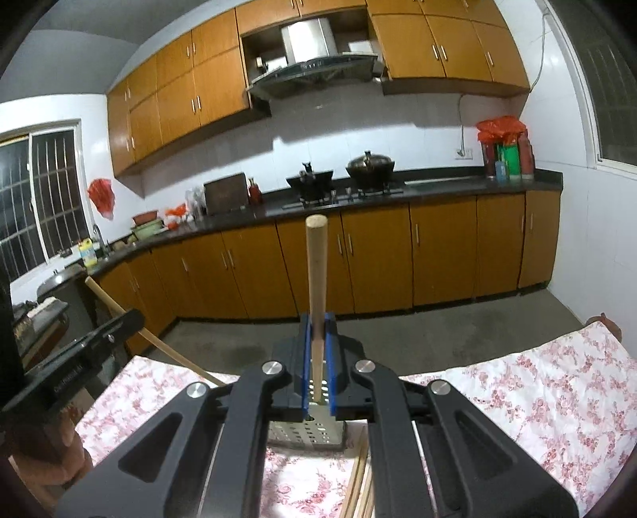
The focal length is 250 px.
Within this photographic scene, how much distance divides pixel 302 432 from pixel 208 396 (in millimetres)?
260

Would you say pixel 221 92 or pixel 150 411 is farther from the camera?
pixel 221 92

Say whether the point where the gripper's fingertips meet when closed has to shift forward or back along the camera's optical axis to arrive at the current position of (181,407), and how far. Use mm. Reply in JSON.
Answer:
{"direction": "back", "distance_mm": 75}

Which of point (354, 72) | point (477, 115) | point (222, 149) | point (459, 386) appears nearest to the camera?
point (459, 386)

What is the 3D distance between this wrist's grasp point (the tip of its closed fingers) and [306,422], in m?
0.184

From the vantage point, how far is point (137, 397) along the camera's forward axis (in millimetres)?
374

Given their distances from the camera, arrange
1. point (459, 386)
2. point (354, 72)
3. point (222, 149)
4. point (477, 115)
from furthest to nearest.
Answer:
1. point (222, 149)
2. point (477, 115)
3. point (354, 72)
4. point (459, 386)

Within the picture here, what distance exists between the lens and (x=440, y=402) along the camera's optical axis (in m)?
0.057

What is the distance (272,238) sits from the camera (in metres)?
1.440

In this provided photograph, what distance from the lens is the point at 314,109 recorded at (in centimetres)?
162.3

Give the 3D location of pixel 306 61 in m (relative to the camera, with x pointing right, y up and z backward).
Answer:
(-0.060, 1.167, -1.096)

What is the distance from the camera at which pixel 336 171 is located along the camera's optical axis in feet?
5.832

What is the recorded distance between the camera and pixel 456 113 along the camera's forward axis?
4.671ft

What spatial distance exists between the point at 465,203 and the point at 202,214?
205.4 centimetres

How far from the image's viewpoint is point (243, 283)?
160.5cm

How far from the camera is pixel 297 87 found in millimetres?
1423

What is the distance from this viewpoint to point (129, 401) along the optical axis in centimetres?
35.8

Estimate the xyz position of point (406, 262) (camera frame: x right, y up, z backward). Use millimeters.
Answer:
(526, -15, -1368)

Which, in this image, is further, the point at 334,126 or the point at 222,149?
the point at 222,149

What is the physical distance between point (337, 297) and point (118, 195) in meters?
2.314

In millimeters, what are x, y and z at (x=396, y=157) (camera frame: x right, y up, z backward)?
(597, 764, -1659)

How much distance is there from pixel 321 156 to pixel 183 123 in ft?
3.652

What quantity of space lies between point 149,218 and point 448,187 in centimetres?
250.8

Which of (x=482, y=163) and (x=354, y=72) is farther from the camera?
(x=482, y=163)

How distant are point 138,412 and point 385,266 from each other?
1350mm

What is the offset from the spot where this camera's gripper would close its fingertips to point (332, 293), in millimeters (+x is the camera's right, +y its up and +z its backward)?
(95, -172, -1397)

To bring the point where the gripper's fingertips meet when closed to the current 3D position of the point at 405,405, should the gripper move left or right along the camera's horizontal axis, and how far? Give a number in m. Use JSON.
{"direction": "right", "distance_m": 0.024}
